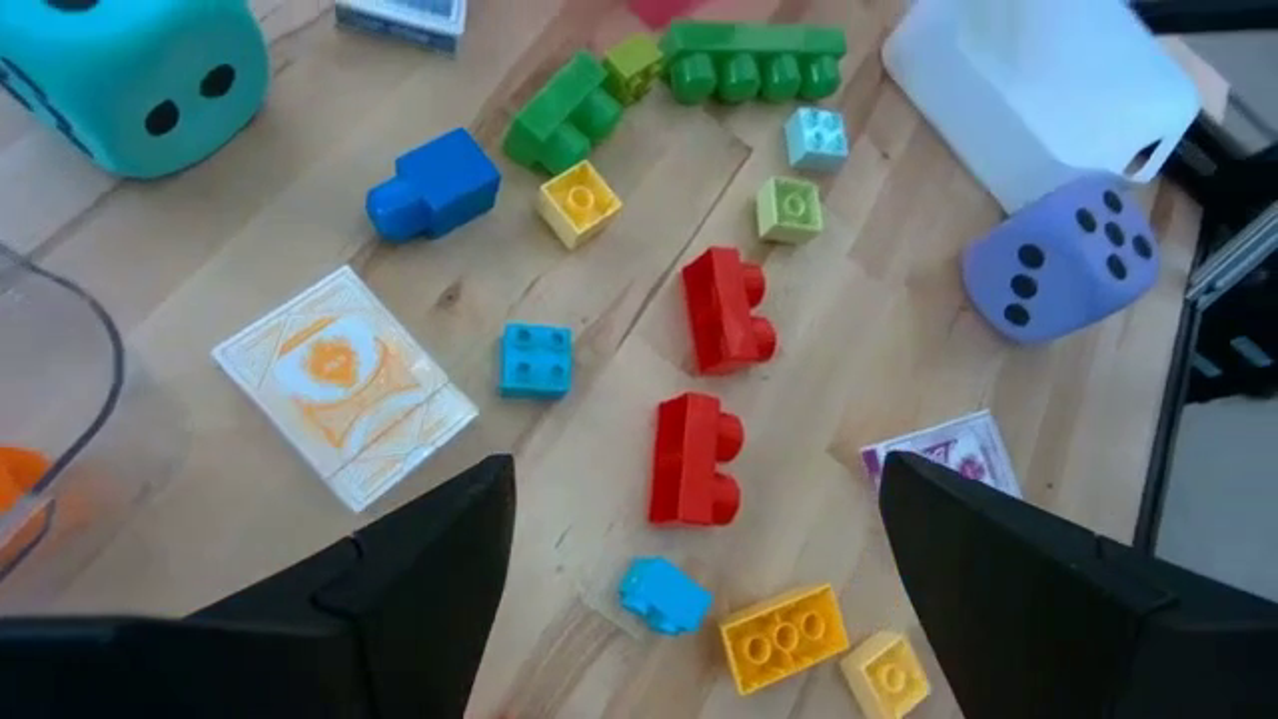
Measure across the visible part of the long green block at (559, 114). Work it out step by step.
Physical span: about 3.8 cm
Endpoints: (538, 94), (593, 146)
Apparent span = sqrt((593 - 538)^2 + (146 - 94)^2) = 76 px
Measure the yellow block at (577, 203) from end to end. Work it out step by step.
Physical span: about 3.6 cm
Endpoints: (551, 224), (604, 182)
Apparent span = sqrt((604 - 551)^2 + (224 - 182)^2) = 68 px
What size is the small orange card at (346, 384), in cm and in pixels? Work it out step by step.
Physical span: about 8.9 cm
Endpoints: (279, 310), (418, 464)
Apparent span = sqrt((418 - 279)^2 + (464 - 310)^2) = 207 px
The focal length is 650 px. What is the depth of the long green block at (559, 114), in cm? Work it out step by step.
Depth = focal length * physical span / apparent span = 650 * 3.8 / 76 = 32.5 cm
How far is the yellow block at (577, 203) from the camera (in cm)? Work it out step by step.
Depth = focal length * physical span / apparent span = 650 * 3.6 / 68 = 34.4 cm
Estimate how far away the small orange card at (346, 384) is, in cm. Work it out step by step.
Depth = focal length * physical span / apparent span = 650 * 8.9 / 207 = 27.9 cm
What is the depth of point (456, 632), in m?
0.081
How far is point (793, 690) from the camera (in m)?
0.327
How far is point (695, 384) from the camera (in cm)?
35.5
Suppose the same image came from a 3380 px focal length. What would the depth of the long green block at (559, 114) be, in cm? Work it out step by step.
Depth = focal length * physical span / apparent span = 3380 * 3.8 / 76 = 169.0 cm
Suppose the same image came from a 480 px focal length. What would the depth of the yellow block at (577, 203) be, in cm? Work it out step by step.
Depth = focal length * physical span / apparent span = 480 * 3.6 / 68 = 25.4 cm
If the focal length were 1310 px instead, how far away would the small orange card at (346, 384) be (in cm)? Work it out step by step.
Depth = focal length * physical span / apparent span = 1310 * 8.9 / 207 = 56.3 cm
